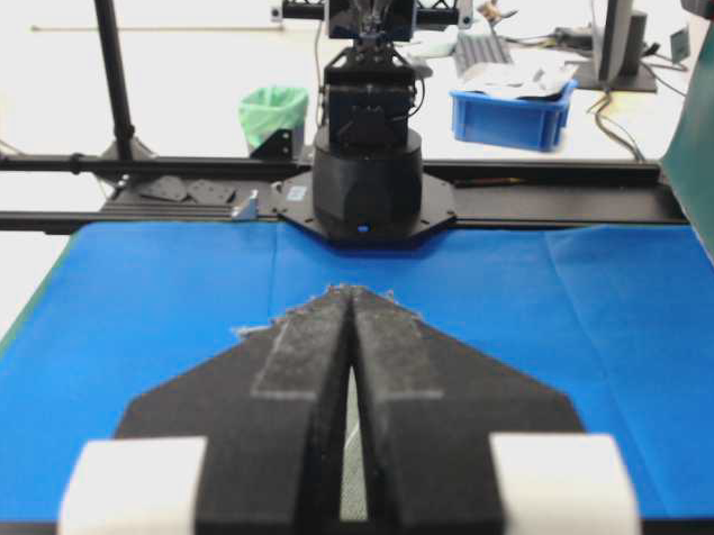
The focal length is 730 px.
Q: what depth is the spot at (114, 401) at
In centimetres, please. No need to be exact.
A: Estimated at 55 centimetres.
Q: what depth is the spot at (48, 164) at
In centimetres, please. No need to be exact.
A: Estimated at 90 centimetres.
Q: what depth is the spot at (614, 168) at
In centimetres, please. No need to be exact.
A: Estimated at 89 centimetres.
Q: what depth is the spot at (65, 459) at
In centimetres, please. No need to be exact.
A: Estimated at 50 centimetres.
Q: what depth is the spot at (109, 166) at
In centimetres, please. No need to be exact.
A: Estimated at 89 centimetres.
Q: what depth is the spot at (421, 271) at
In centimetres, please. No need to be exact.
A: Estimated at 72 centimetres.
